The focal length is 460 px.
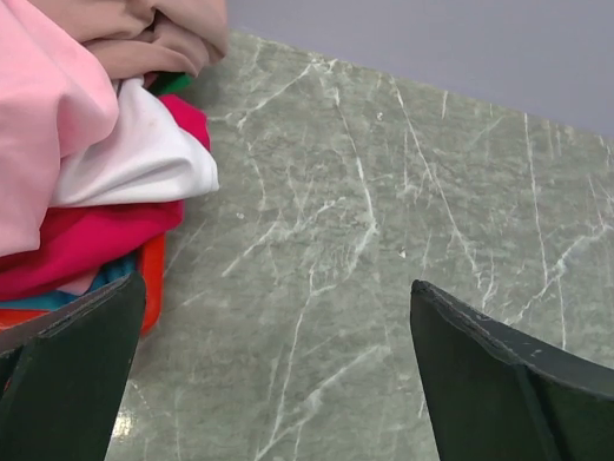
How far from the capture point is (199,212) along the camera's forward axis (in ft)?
1.402

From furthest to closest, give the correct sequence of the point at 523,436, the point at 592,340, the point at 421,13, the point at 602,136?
the point at 602,136 > the point at 421,13 > the point at 592,340 > the point at 523,436

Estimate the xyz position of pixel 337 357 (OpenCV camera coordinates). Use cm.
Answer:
(2.7, 11.2, 40.5)

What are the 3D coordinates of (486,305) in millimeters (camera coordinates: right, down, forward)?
(193, 81, 500)

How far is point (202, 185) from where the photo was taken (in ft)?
0.971

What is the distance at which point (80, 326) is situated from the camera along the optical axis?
0.342 feet

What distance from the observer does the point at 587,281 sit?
583 mm

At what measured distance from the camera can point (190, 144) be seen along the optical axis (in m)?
0.293

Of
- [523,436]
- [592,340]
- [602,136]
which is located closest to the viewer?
[523,436]

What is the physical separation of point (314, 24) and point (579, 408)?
588mm

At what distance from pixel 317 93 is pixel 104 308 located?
0.496m

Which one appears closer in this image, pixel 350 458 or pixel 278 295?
pixel 350 458

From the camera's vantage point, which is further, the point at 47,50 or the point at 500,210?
the point at 500,210

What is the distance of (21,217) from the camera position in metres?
0.238

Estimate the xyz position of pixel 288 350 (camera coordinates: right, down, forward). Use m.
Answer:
(-0.016, 0.102, 0.392)

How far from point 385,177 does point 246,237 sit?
0.646 feet

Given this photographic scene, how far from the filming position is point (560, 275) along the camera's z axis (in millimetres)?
569

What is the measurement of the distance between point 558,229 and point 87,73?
58.2 cm

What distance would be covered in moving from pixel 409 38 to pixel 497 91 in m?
0.178

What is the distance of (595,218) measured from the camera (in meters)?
0.658

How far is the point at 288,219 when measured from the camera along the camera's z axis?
46.0cm

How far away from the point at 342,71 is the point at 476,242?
280 mm

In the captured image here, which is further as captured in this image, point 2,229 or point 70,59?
point 70,59
